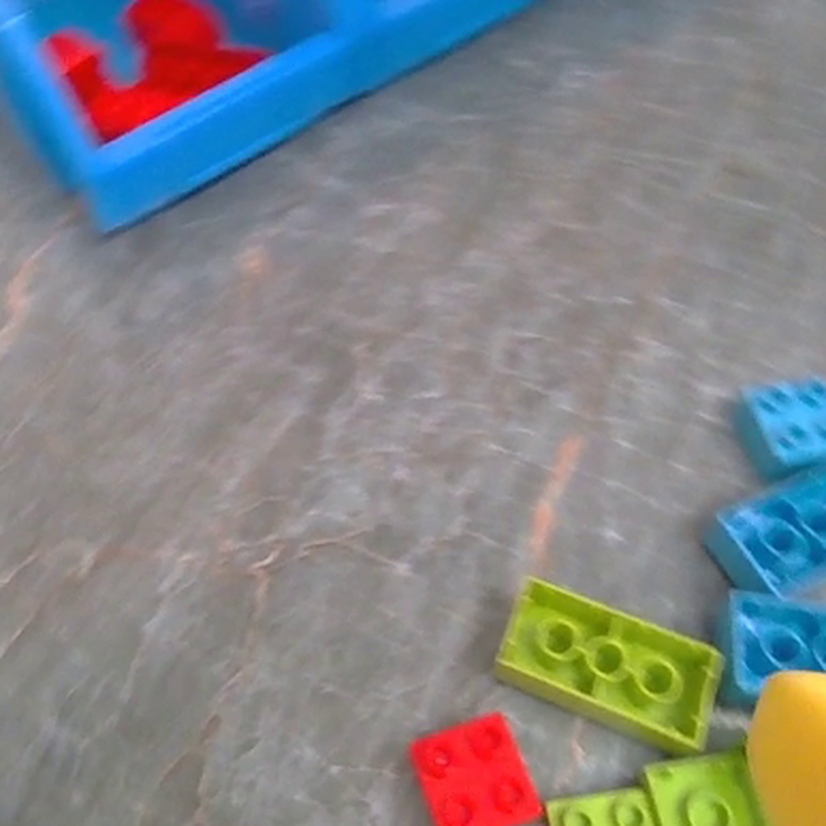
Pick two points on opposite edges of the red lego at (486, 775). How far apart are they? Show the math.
Actual size: about 3.1 cm
Edge pixels: (427, 797), (521, 763)
Apparent size = sqrt((521 - 427)^2 + (797 - 763)^2) = 100 px
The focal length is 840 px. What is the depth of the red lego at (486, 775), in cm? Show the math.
Depth = focal length * actual size / apparent size = 840 * 3.1 / 100 = 26.0 cm
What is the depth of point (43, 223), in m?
0.420
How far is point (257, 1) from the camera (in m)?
0.440
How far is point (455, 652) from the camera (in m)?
0.294
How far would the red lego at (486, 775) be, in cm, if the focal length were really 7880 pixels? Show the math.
Depth = focal length * actual size / apparent size = 7880 * 3.1 / 100 = 244.3 cm
